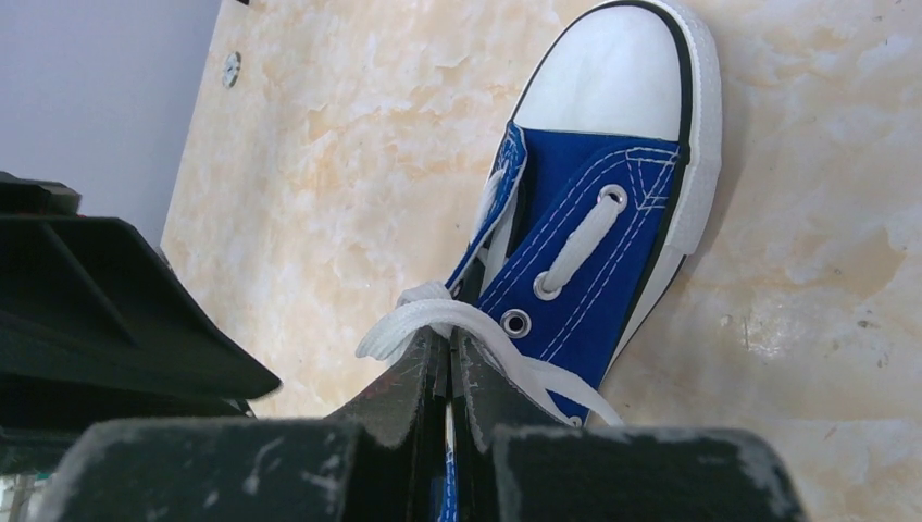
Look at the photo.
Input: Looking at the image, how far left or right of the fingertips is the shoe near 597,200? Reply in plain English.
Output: The horizontal offset in the image from the tool tip to the shoe near 597,200 is 4.6 cm right.
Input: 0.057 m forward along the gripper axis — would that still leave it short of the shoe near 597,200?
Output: no
